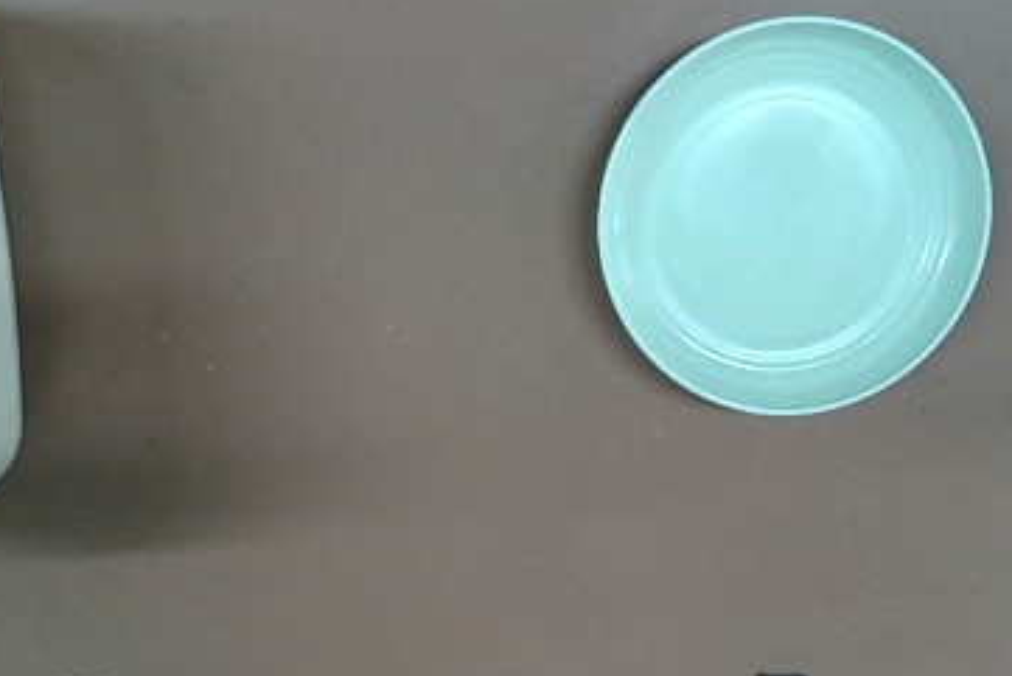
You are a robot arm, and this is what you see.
Q: Is the width of the pale green plate near (794,197) over 9.7 centimeters?
A: Yes
Q: Horizontal centring check: should the pale green plate near (794,197) move left or right, with the camera held still?
A: Left
